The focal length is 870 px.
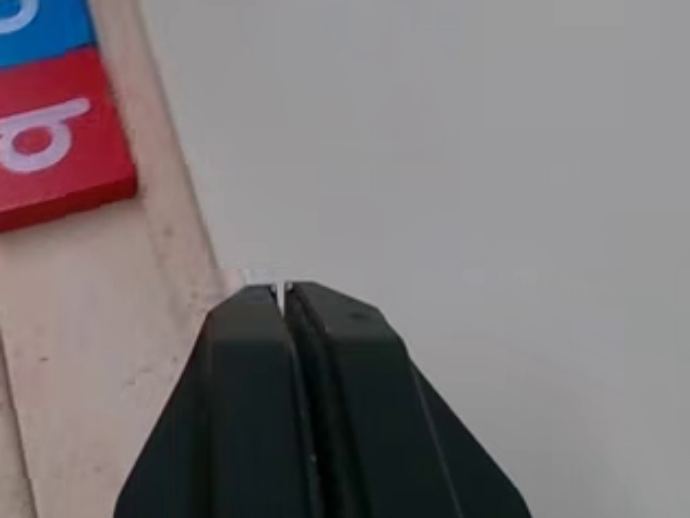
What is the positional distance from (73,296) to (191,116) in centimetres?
4.4

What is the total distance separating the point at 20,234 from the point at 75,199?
1.2 cm

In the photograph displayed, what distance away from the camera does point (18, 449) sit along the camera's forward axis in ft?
0.47

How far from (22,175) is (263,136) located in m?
0.05

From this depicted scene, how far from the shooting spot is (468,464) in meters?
0.07

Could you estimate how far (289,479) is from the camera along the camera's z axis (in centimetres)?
6.6

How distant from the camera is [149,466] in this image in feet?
0.23

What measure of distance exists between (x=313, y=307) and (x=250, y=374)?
0.01 metres

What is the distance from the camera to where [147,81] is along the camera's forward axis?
0.17 m

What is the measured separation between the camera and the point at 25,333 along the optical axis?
14.8 centimetres

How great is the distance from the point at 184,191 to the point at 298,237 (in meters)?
0.02

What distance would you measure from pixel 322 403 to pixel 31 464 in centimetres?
8.6

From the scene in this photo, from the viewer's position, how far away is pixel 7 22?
0.532ft

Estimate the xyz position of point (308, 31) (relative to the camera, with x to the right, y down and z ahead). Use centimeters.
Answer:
(-0.8, -4.8, 18.2)

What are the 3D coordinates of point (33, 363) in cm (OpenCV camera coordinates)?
(-5.5, 1.9, 14.6)

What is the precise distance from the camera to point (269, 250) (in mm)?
164

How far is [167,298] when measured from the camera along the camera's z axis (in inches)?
6.08

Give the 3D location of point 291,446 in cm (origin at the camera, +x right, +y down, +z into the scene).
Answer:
(-0.4, 1.5, 6.8)
